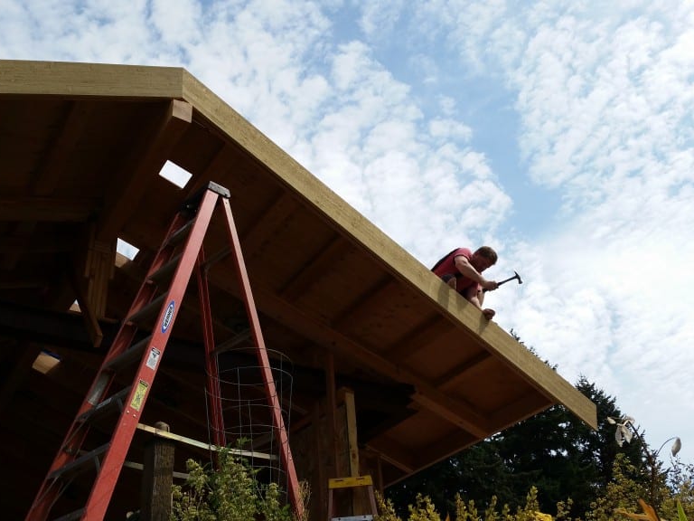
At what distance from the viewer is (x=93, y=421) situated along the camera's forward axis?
475 centimetres

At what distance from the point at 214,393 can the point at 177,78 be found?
2.18 m

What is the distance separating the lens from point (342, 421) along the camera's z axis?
25.0 feet

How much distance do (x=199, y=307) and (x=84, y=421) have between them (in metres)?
3.32

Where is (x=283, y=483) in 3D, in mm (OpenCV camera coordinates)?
(-556, 1943, 7301)

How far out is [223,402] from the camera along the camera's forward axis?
8789mm

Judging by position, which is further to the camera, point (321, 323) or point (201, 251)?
point (321, 323)

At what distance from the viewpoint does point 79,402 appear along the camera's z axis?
9882 mm

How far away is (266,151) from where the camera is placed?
20.4ft

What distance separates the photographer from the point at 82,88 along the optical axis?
5319 millimetres

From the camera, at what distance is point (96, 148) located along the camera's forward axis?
20.5ft

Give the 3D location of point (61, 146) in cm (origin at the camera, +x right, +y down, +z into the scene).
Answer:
(-206, -83, 598)

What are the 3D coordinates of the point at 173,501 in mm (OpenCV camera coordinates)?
(-829, 1154, 3987)

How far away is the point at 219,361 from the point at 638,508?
389 cm

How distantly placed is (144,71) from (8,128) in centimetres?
103

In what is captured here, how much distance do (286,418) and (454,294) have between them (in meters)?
2.55

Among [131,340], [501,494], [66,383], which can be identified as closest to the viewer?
[131,340]

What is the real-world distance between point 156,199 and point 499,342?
3.20 meters

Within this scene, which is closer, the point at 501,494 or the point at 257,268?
the point at 257,268

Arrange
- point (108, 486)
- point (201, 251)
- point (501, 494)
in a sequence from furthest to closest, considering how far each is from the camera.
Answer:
point (501, 494)
point (201, 251)
point (108, 486)

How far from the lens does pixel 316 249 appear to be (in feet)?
23.7

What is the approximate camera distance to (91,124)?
5.99m

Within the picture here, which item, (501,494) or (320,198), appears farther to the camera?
(501,494)
